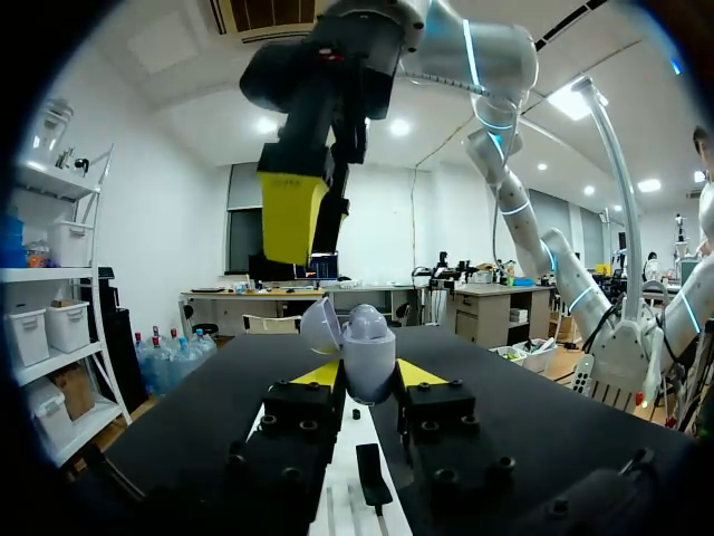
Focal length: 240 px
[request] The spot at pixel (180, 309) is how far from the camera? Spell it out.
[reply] six feet
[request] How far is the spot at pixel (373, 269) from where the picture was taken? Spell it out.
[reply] ten feet
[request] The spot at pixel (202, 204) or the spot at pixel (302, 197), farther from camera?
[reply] the spot at pixel (202, 204)
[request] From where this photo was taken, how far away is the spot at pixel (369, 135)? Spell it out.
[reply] eight feet
